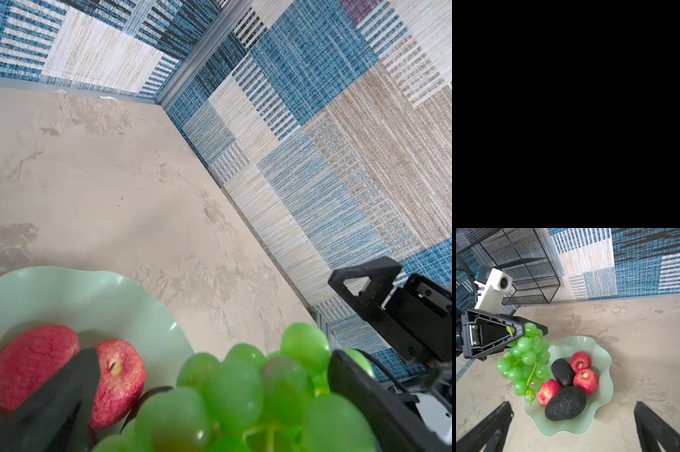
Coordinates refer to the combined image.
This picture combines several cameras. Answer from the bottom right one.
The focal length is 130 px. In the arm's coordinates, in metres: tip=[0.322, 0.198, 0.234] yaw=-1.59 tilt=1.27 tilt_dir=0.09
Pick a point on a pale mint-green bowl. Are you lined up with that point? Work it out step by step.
Pale mint-green bowl: pixel (605, 388)
Going straight down, the gripper lands at: (612, 447)
Error right in the image ~ 0.013 m (as if seen from straight overhead; perspective puts the point's pixel left of the landing spot)
Error up in the image ~ 0.081 m
Image right, in the arm's axes = (cos(yaw), sin(yaw)) = (cos(-1.59), sin(-1.59)) = (-0.019, -1.000)
Image up, in the arm's axes = (-sin(yaw), cos(yaw)) = (1.000, -0.019)
Move = error right * image right + error up * image up = 0.013 * (-0.019, -1.000) + 0.081 * (1.000, -0.019) = (0.081, -0.015) m
Goal = tip + move = (0.322, 0.198) + (0.081, -0.015) = (0.403, 0.183) m
Distance to move = sqrt(0.081**2 + (-0.015)**2) = 0.082 m
Lined up (within 0.02 m)? 0.082 >= 0.02, so no
